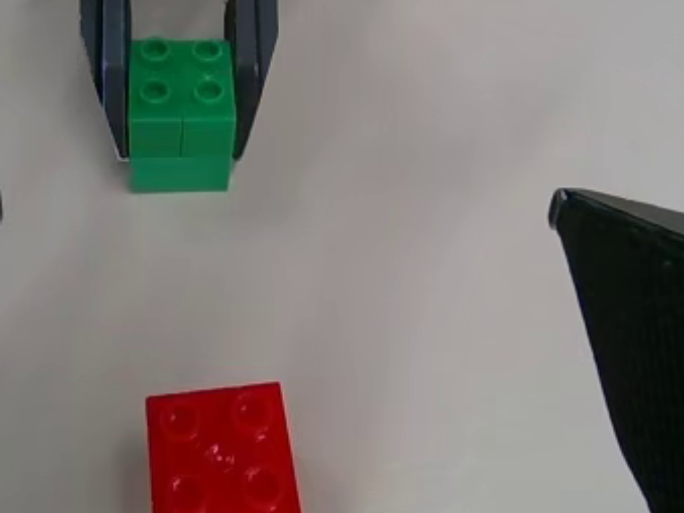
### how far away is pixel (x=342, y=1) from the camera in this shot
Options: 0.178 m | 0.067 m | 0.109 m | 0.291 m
0.291 m

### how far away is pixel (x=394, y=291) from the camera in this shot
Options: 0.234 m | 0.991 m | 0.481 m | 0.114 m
0.234 m

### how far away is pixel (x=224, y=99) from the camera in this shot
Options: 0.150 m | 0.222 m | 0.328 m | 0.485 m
0.222 m

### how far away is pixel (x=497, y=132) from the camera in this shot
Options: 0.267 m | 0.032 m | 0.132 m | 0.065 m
0.267 m

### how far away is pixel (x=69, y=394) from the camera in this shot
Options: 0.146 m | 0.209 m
0.209 m

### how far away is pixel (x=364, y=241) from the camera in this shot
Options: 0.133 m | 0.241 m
0.241 m

